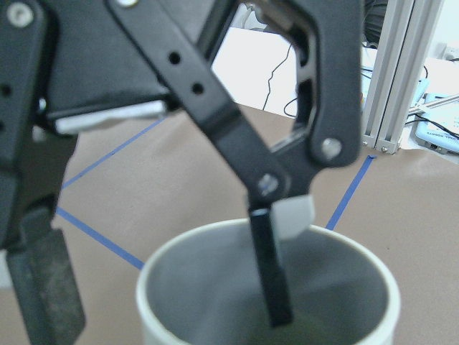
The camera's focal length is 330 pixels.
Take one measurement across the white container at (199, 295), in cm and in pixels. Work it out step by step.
Actual span ≈ 9.1 cm
Edge pixels: (138, 282), (395, 282)
Span in the image = 395 - 138 = 257 px
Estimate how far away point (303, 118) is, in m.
0.092
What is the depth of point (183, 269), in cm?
14.4
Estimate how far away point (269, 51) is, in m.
1.198
